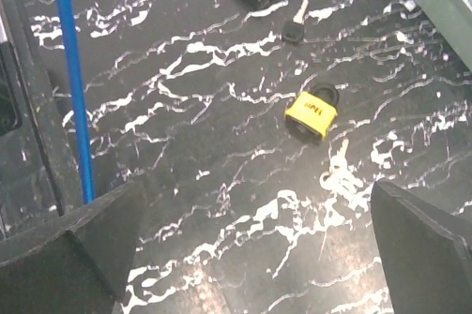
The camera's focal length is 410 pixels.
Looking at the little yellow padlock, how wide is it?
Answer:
approximately 4.5 centimeters
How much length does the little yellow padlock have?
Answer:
approximately 7.0 centimeters
